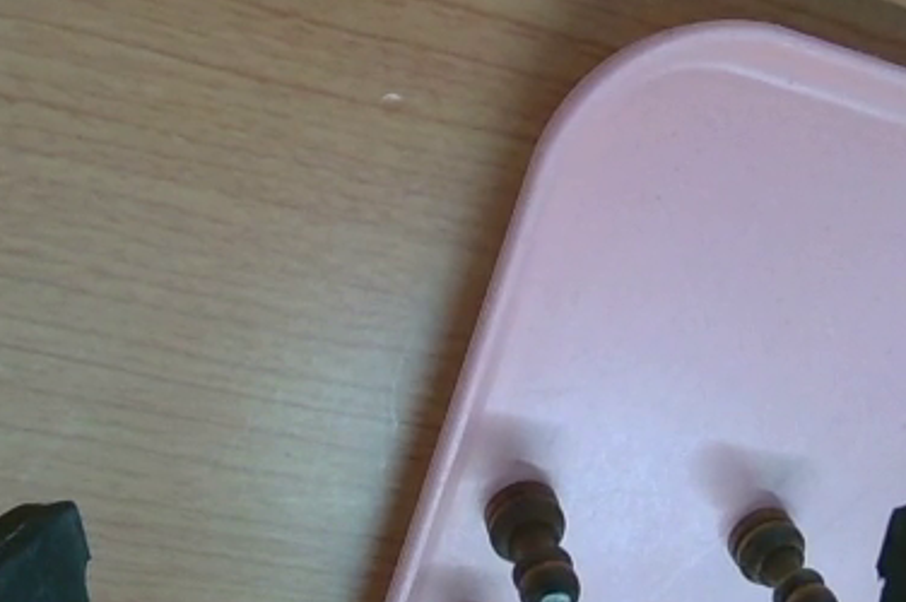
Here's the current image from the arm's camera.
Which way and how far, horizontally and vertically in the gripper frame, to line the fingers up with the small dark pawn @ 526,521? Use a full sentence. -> Move the gripper 0.8 cm to the right and 6.0 cm down.
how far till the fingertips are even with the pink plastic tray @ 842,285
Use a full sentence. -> The fingertips would draw even with the pink plastic tray @ 842,285 after a forward move of 9.6 cm.
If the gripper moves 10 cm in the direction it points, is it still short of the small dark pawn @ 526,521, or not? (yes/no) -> No
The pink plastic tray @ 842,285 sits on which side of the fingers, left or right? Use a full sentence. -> To center on the pink plastic tray @ 842,285, the arm must translate right.
